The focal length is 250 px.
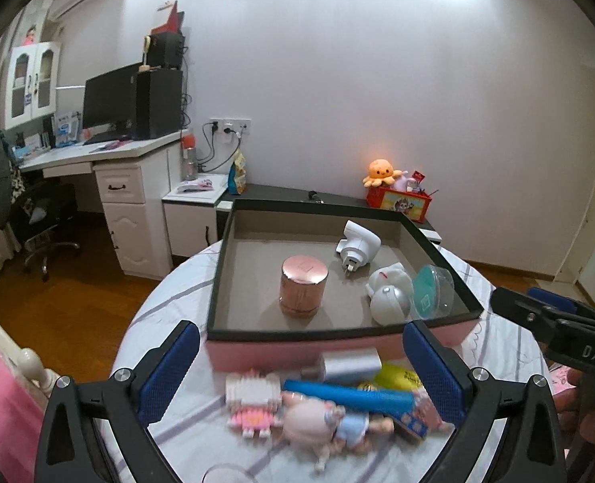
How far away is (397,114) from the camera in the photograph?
3.868ft

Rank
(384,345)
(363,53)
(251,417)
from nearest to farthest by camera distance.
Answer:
(251,417) < (384,345) < (363,53)

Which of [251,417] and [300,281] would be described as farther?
[300,281]

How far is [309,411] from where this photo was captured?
0.449 ft

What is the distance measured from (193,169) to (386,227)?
3.985 ft

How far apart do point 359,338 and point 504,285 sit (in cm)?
219.0

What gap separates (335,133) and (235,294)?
4.036 feet

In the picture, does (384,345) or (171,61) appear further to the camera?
(171,61)

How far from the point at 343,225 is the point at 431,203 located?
52.81 inches

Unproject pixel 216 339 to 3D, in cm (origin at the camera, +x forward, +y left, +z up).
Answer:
(16.7, 6.1, -7.3)

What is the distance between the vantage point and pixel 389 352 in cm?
20.2

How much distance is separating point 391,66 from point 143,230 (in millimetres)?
1552

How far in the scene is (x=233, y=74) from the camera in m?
1.096

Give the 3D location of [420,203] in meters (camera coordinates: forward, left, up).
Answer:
(1.220, -0.669, 0.211)

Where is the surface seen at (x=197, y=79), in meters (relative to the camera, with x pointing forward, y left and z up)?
(1.101, 0.565, 0.930)

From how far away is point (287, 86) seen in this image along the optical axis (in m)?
1.138

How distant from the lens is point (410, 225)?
0.367m

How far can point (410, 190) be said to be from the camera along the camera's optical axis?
1299 millimetres

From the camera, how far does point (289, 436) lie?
0.131m

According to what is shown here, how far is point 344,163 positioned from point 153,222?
42.07 inches

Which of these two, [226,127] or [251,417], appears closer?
[251,417]

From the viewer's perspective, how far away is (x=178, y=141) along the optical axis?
45.24 inches

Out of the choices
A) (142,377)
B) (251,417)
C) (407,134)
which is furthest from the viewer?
(407,134)
